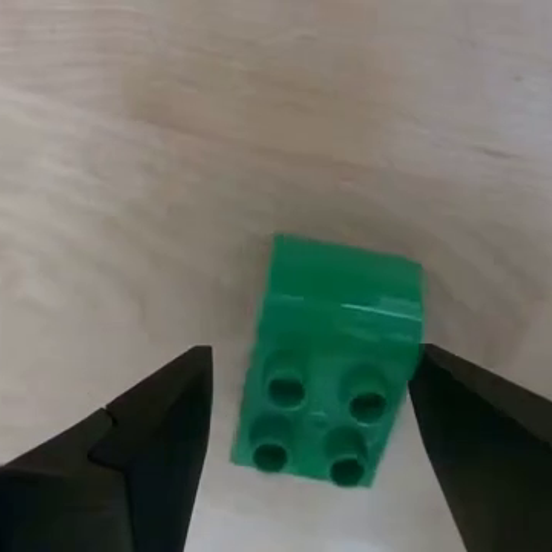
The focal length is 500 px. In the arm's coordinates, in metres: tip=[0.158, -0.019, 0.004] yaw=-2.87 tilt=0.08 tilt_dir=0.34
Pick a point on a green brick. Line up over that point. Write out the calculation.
Green brick: pixel (339, 328)
Going straight down, the gripper lands at: (309, 364)
Error right in the image ≈ 0.005 m
Error up in the image ≈ 0.014 m
Image right, in the arm's axes = (cos(yaw), sin(yaw)) = (cos(-2.87), sin(-2.87)) = (-0.963, -0.268)
Image up, in the arm's axes = (-sin(yaw), cos(yaw)) = (0.268, -0.963)
Move = error right · image right + error up · image up = 0.005 · (-0.963, -0.268) + 0.014 · (0.268, -0.963) = (-0.001, -0.015) m
New position = tip + move = (0.158, -0.019) + (-0.001, -0.015) = (0.157, -0.034) m
Length of the move = √((-0.001)² + (-0.015)²) = 0.015 m
Lined up before moving (within 0.02 m)? 0.015 < 0.02, so yes
